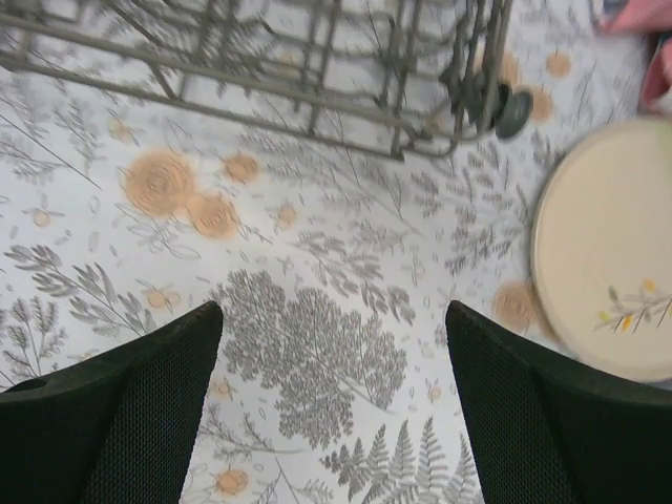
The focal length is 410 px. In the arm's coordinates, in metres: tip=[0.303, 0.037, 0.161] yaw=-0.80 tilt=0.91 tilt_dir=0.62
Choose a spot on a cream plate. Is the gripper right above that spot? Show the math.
Cream plate: pixel (603, 228)
Going straight down, the gripper lands at: (296, 287)
Gap right in the picture ≈ 0.246 m
Gap up in the picture ≈ 0.047 m
Picture right, in the arm's axes = (cos(yaw), sin(yaw)) = (cos(-0.80), sin(-0.80)) = (0.697, -0.717)
Picture up, in the arm's axes = (-sin(yaw), cos(yaw)) = (0.717, 0.697)
Move = gap right × picture right + gap up × picture up = 0.246 × (0.697, -0.717) + 0.047 × (0.717, 0.697) = (0.205, -0.144) m
Target = tip + move = (0.303, 0.037) + (0.205, -0.144) = (0.508, -0.107) m
Distance to move = √(0.205² + (-0.144)²) = 0.251 m
Lined up (within 0.02 m)? 0.251 ≥ 0.02, so no
